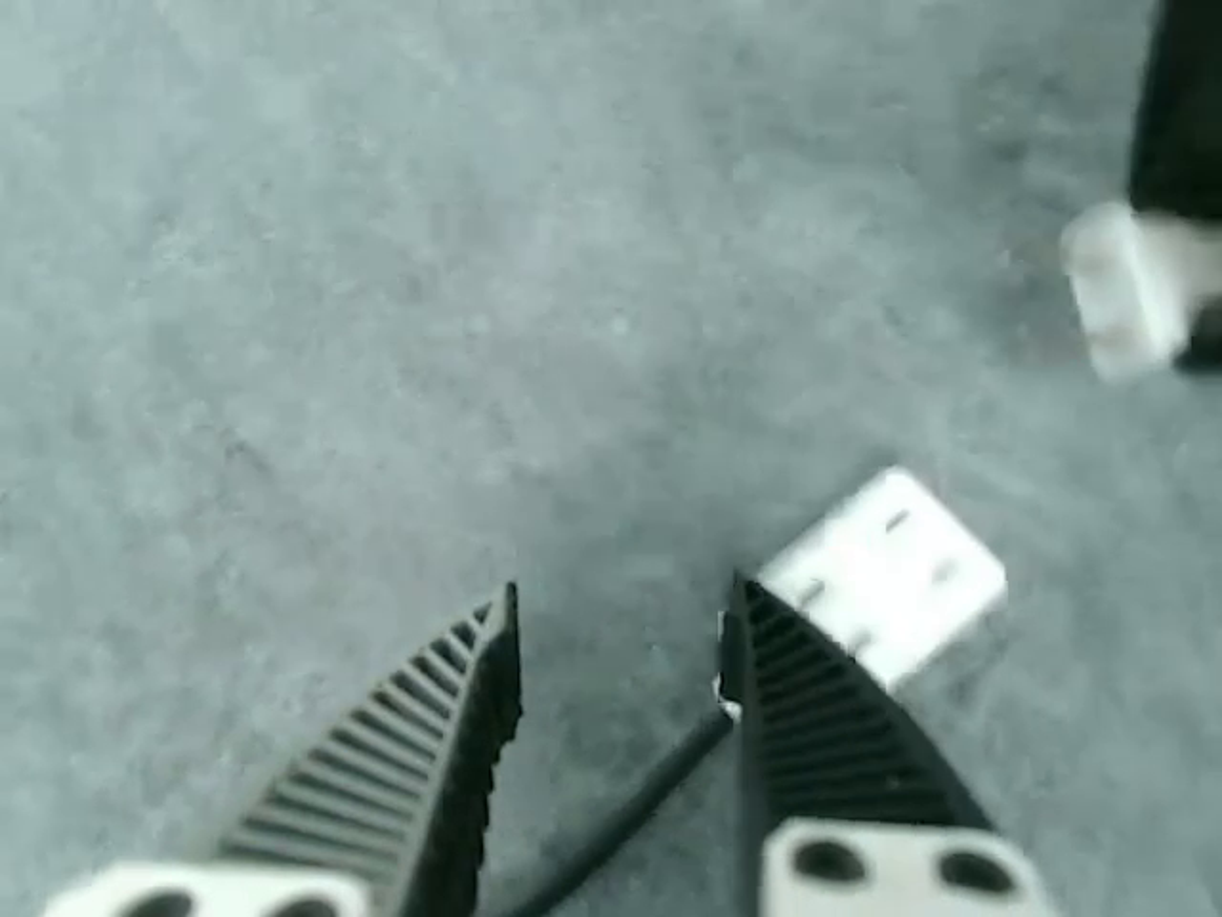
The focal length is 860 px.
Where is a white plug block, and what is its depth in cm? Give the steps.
Position in the image: (888, 574)
Endpoints: (830, 515), (942, 646)
Size in the image = √((942 - 830)² + (646 - 515)²) = 172 px
Physical size ≈ 3.1 cm
Distance = focal length × physical size / size in the image = 860 × 3.1 / 172 = 15.5 cm
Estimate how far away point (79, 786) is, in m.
0.18
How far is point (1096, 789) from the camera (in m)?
0.16
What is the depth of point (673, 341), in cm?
21.3
